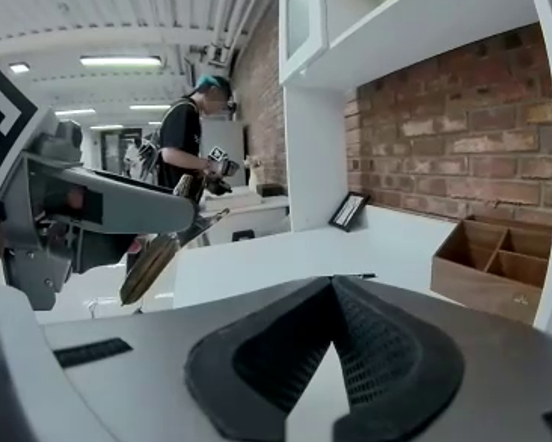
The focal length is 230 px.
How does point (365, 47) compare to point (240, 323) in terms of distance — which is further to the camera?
point (365, 47)

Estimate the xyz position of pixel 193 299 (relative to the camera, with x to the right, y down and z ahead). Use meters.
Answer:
(-0.162, 0.155, 0.460)

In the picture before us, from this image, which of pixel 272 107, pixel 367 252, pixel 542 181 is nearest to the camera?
pixel 542 181

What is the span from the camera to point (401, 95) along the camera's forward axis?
0.561 m

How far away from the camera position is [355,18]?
1.301 feet

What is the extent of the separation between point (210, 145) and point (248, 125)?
0.493 m

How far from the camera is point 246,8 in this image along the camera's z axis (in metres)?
1.624

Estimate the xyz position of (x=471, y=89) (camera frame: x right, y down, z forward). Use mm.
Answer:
(460, -299, 353)

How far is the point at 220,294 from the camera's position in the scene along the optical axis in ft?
1.547

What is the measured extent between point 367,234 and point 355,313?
25.61 inches

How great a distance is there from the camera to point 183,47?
9.621 ft

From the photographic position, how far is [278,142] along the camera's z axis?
171.9 centimetres

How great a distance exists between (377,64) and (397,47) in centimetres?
10.6

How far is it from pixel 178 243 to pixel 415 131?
668 millimetres

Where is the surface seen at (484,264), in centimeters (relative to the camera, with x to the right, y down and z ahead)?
(38.9, 10.9, 33.2)

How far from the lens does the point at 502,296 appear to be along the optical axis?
0.231 metres

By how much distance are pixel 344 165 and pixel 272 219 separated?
68.9 cm

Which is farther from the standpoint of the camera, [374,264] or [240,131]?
[240,131]

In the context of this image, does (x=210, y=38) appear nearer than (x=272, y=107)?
No

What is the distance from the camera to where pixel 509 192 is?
34.2 centimetres

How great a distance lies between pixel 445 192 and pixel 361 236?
290 millimetres

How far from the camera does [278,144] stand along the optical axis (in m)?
1.725

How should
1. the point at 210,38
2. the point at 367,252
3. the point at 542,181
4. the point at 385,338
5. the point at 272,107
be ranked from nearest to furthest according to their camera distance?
the point at 385,338 → the point at 542,181 → the point at 367,252 → the point at 272,107 → the point at 210,38
